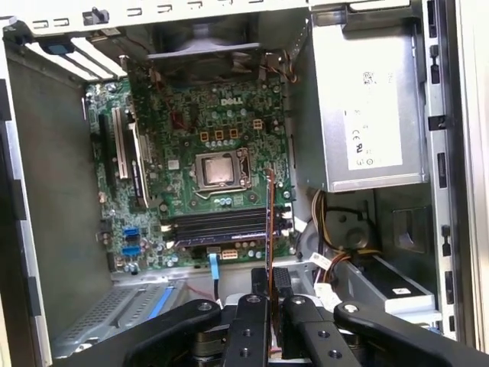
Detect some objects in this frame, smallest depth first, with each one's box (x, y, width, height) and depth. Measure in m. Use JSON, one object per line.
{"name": "metal computer case", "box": [0, 1, 459, 361], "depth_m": 0.225}
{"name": "black cooling fan", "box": [148, 15, 114, 71], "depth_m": 0.233}
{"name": "metal optical drive", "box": [336, 256, 105, 67], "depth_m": 0.281}
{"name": "yellow black wire bundle", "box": [312, 190, 69, 94], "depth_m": 0.378}
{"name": "green motherboard", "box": [86, 66, 207, 206], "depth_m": 0.380}

